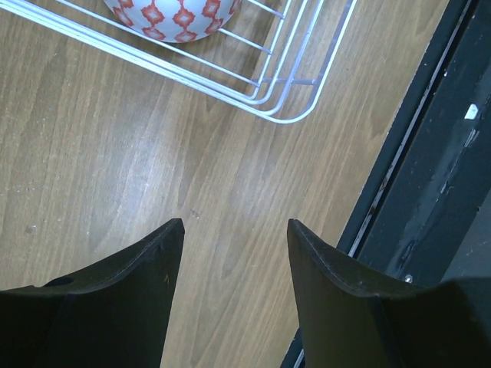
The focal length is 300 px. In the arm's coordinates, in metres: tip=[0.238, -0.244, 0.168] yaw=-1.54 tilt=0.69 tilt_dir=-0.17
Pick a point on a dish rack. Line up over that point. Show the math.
Dish rack: at (265, 64)
Spot straight below the gripper: (217, 175)
Error right in the picture ≈ 0.046 m
Error up in the picture ≈ 0.104 m
Picture right, in the arm's axes = (cos(yaw), sin(yaw)) = (cos(-1.54), sin(-1.54)) = (0.031, -1.000)
Picture up, in the arm's axes = (-sin(yaw), cos(yaw)) = (1.000, 0.031)
Move = error right × picture right + error up × picture up = 0.046 × (0.031, -1.000) + 0.104 × (1.000, 0.031) = (0.105, -0.043) m
Goal = tip + move = (0.238, -0.244) + (0.105, -0.043) = (0.343, -0.287) m
Distance to move = √(0.105² + (-0.043)²) = 0.113 m
Lined up before the move (within 0.02 m)? 0.113 ≥ 0.02, so no
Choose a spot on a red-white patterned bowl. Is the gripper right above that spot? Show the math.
Red-white patterned bowl: at (169, 21)
Spot straight below the gripper: (217, 175)
Error right in the picture ≈ -0.033 m
Error up in the picture ≈ 0.120 m
Picture right, in the arm's axes = (cos(yaw), sin(yaw)) = (cos(-1.54), sin(-1.54)) = (0.031, -1.000)
Picture up, in the arm's axes = (-sin(yaw), cos(yaw)) = (1.000, 0.031)
Move = error right × picture right + error up × picture up = -0.033 × (0.031, -1.000) + 0.120 × (1.000, 0.031) = (0.119, 0.037) m
Goal = tip + move = (0.238, -0.244) + (0.119, 0.037) = (0.357, -0.207) m
Distance to move = √(0.119² + 0.037²) = 0.125 m
Lined up (within 0.02 m)? 0.125 ≥ 0.02, so no
